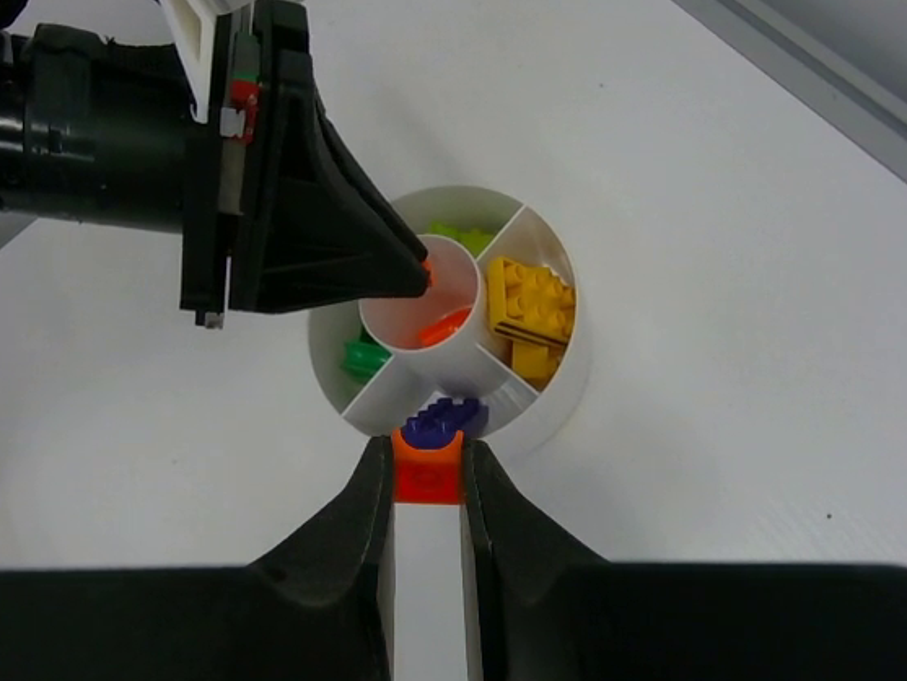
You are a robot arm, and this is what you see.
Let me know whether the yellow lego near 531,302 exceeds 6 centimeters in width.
No.
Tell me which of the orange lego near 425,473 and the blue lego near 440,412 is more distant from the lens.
The blue lego.
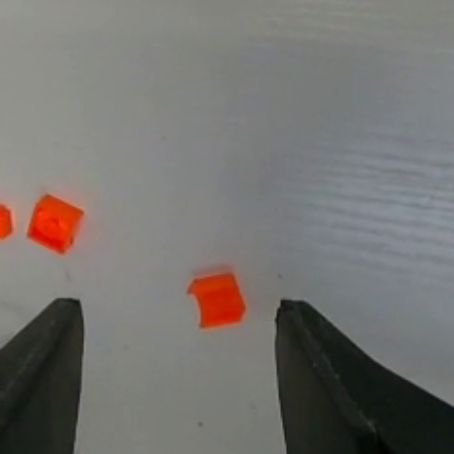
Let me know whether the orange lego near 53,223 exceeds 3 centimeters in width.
No.
